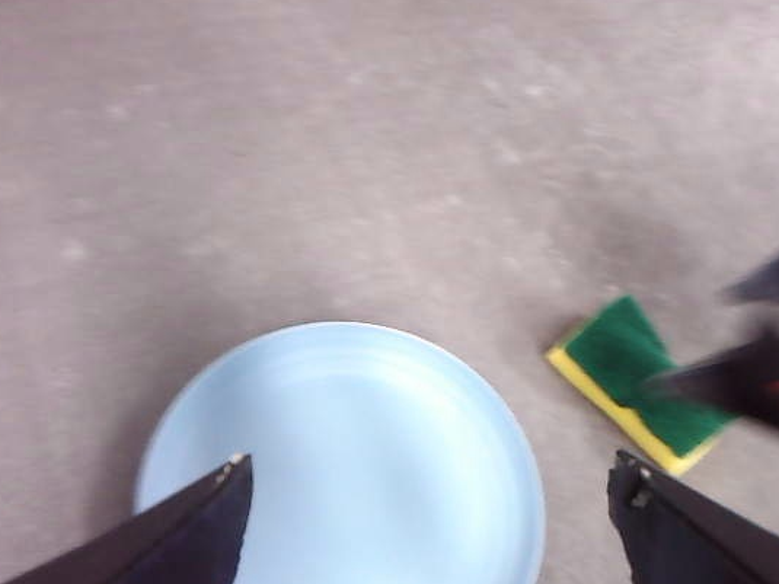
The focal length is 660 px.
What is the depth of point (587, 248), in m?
0.504
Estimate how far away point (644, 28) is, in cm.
68.7
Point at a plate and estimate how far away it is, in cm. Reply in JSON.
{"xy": [393, 548], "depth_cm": 34.9}
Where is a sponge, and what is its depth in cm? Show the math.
Location: (616, 351)
Edge pixels: (584, 323), (708, 448)
Span in the image = sqrt((708 - 584)^2 + (448 - 323)^2) = 176 px
Real span: about 10.3 cm
Depth = focal length * real span / span in the image = 660 * 10.3 / 176 = 38.6 cm
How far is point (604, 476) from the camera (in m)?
0.403
